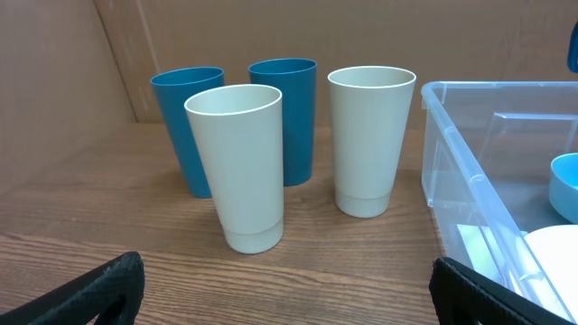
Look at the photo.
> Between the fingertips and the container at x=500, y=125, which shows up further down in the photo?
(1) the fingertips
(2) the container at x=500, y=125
(1) the fingertips
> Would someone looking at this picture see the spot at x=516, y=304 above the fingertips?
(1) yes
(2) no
(2) no
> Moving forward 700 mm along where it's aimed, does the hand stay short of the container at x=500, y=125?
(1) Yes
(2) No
(2) No
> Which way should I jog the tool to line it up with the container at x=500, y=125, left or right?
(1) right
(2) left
(1) right
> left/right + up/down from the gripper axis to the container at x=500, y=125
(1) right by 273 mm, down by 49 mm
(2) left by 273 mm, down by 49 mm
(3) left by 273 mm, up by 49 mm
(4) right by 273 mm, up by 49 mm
(1) right by 273 mm, down by 49 mm
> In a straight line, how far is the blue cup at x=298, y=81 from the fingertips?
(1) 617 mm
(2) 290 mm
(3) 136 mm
(2) 290 mm
